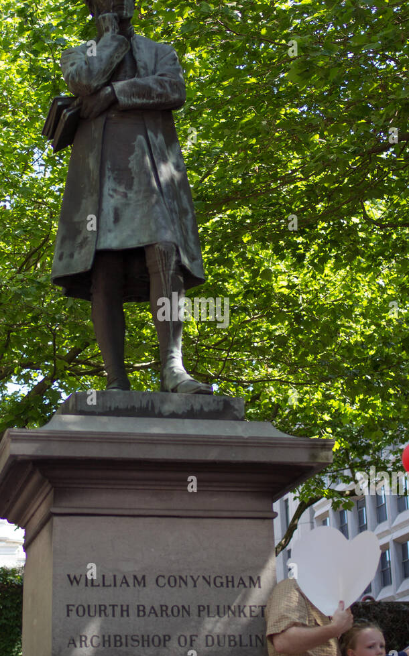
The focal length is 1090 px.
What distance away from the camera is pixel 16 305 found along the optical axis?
15338 millimetres

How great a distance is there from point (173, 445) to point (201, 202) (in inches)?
340

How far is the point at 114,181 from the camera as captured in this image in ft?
19.9

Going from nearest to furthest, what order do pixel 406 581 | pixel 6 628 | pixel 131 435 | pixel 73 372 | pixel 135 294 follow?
pixel 131 435
pixel 135 294
pixel 73 372
pixel 6 628
pixel 406 581

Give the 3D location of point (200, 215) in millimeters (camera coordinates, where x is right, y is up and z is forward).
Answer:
(-55, 1407, 13605)

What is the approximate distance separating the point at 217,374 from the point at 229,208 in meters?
4.02

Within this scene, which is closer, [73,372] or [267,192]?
[267,192]

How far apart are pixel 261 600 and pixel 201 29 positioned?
30.8 ft

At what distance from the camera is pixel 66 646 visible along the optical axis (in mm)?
4824

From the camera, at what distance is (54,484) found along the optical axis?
16.7 feet

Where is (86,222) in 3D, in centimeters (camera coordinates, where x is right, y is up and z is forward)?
(-65, 59, 602)

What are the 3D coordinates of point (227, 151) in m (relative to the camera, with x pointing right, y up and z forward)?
(0.30, 2.32, 14.28)

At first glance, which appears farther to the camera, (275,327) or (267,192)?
(275,327)

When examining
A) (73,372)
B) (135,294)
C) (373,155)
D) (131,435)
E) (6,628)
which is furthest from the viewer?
(6,628)

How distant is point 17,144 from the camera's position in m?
19.1

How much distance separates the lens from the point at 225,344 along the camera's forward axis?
57.4ft

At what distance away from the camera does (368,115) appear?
40.2 feet

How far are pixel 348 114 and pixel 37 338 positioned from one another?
5.84 metres

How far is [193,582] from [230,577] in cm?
20

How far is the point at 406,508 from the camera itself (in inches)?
1772

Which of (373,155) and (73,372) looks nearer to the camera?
(373,155)

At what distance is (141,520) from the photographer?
518cm

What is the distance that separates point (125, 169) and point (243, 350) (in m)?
11.1
